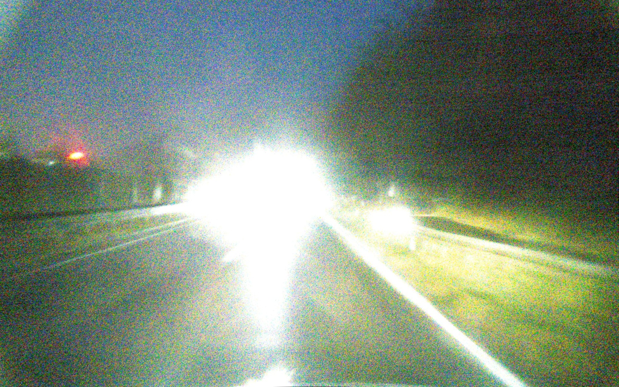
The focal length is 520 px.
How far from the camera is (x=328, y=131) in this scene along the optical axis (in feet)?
222

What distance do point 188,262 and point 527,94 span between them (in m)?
10.4

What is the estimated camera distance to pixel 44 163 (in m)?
14.6

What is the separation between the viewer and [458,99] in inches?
924

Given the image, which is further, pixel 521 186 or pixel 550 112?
pixel 550 112

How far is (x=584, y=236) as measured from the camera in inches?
327

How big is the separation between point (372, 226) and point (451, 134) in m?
9.43

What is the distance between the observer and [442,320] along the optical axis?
6463mm

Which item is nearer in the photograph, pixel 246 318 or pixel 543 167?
pixel 246 318

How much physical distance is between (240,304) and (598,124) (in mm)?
10047

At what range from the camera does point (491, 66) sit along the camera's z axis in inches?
724

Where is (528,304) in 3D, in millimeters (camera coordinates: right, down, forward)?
(2910, 1481, 7066)

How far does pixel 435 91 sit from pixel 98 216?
21043 mm

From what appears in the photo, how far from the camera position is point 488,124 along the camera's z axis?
1856cm

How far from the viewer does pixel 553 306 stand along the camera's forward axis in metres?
6.85

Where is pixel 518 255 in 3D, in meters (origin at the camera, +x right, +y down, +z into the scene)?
(3.33, 1.02, 8.50)

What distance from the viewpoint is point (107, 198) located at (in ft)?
64.0

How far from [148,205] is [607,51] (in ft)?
66.1

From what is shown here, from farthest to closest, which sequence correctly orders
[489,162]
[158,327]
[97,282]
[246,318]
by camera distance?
[489,162]
[97,282]
[246,318]
[158,327]

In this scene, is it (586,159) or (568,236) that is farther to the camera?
(586,159)

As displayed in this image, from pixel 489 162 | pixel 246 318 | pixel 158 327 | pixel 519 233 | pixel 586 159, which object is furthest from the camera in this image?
pixel 489 162

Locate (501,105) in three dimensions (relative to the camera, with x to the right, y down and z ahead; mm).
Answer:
(6311, -2722, 17613)

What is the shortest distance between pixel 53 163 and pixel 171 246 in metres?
4.31
